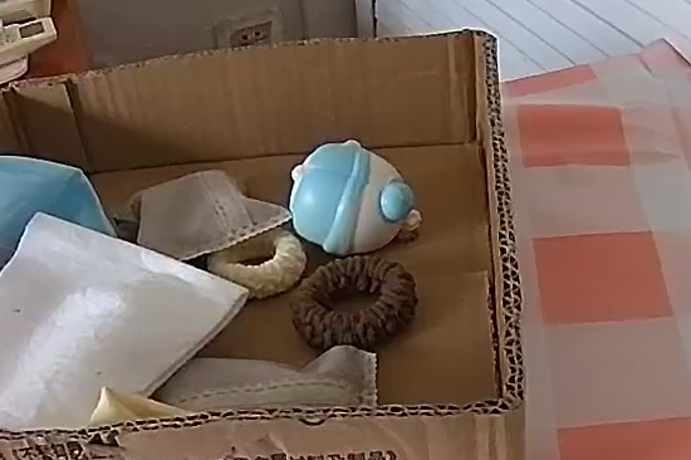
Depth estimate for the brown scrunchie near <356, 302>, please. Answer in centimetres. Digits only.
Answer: 37.4
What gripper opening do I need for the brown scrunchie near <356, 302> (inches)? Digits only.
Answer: 1.9
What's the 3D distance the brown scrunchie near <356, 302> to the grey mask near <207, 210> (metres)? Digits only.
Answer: 0.079
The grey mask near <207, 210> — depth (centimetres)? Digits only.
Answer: 38.8
